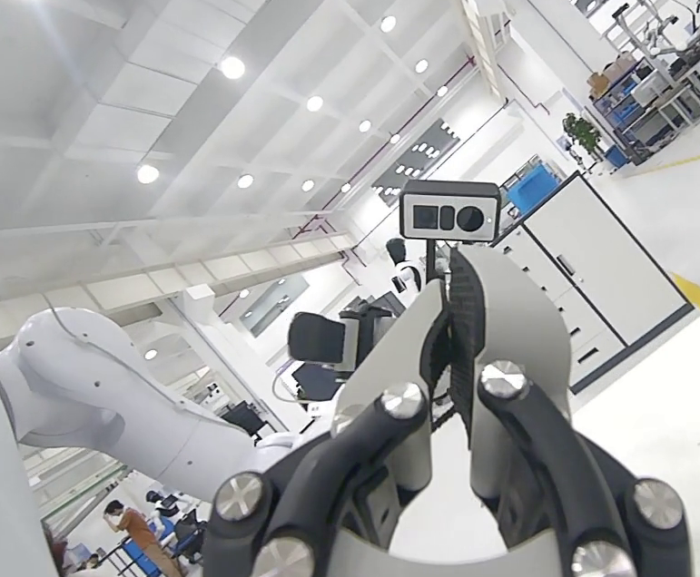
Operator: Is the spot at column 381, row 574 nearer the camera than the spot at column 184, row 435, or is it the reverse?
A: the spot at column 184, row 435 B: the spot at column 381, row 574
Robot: B
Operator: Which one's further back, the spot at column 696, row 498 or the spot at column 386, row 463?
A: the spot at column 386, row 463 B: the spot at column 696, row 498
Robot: B
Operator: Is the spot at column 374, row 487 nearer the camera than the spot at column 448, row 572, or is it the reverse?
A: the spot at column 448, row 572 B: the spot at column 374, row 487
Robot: A
